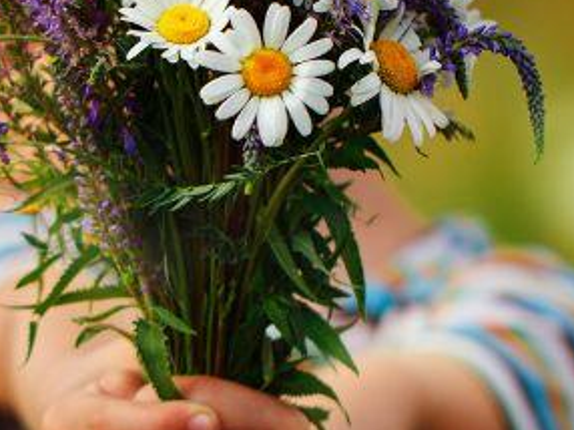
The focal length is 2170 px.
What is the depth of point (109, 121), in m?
0.84
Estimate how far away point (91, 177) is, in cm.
83.6
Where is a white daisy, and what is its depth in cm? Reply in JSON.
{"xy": [267, 75], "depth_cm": 80.1}
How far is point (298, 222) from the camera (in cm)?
85.1
